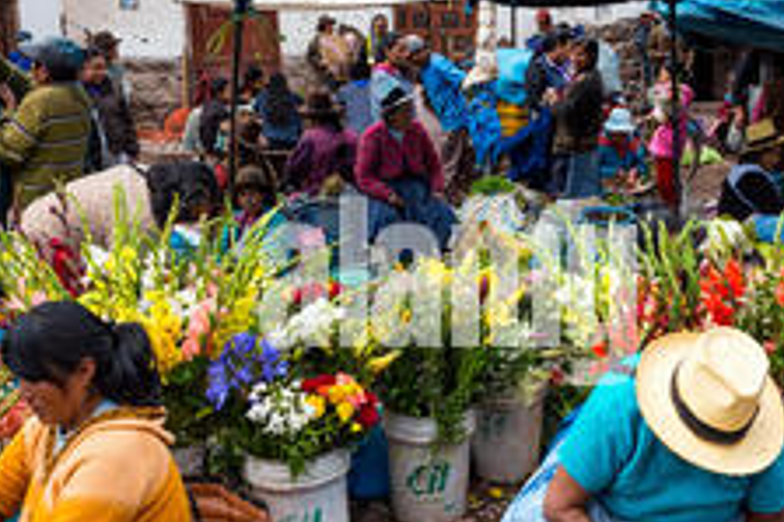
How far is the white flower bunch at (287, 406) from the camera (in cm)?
363.6
